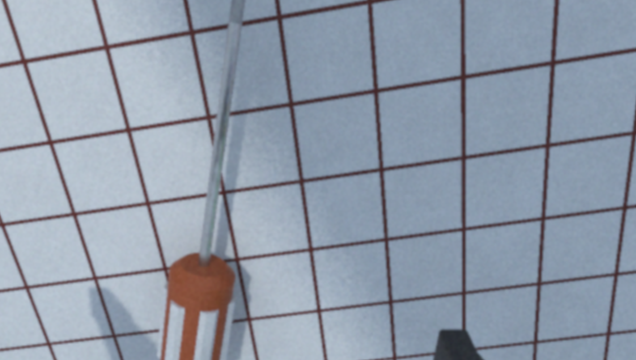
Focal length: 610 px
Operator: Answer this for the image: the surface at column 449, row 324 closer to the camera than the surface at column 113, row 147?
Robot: No.
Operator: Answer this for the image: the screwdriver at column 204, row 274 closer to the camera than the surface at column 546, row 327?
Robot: Yes.
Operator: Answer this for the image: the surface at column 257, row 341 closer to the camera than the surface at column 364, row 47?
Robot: No.
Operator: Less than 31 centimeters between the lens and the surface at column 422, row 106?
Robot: Yes.
